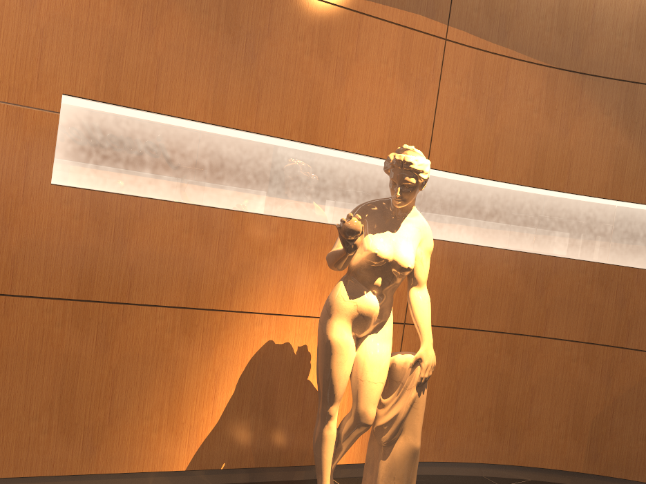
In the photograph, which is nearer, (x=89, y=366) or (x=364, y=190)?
(x=89, y=366)

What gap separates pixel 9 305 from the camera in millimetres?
2739

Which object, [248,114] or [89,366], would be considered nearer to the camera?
[89,366]

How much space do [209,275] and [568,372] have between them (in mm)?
2351

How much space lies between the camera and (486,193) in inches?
146

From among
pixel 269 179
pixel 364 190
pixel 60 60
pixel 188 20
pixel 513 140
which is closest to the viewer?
pixel 60 60

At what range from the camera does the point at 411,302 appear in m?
2.83

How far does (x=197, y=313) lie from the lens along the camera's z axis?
3080 millimetres

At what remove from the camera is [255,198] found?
3.16m

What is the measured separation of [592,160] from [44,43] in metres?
3.13

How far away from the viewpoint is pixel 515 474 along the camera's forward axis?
390cm

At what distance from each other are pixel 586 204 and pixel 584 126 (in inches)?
19.2

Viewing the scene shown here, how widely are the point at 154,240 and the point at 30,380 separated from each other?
833mm

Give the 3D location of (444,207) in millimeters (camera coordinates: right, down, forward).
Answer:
(721, -205, 3618)

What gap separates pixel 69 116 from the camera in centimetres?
278

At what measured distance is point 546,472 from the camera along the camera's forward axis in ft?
12.9

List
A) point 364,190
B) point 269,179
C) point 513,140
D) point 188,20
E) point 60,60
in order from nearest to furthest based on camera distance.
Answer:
point 60,60 < point 188,20 < point 269,179 < point 364,190 < point 513,140

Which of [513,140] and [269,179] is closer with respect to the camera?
[269,179]

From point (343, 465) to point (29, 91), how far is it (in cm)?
255

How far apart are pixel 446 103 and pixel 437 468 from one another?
223 centimetres

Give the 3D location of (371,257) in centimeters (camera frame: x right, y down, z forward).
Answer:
(21, 7, 269)

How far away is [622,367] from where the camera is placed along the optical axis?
3850mm

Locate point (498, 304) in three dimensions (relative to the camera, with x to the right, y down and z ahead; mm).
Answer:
(1085, 389, 3764)
